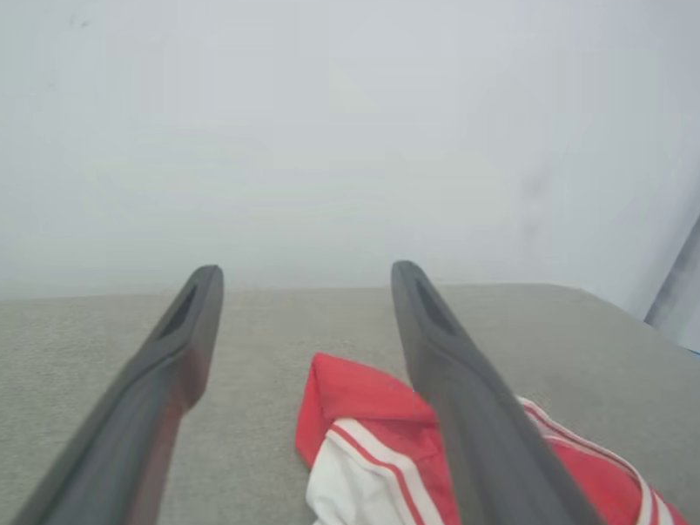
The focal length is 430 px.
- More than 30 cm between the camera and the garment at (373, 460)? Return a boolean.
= false
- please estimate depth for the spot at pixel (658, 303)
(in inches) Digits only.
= 45.1
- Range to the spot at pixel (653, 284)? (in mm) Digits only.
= 1094
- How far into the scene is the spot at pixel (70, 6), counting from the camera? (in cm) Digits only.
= 42.7
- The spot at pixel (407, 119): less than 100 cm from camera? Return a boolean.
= true
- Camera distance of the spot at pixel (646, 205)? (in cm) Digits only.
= 94.5
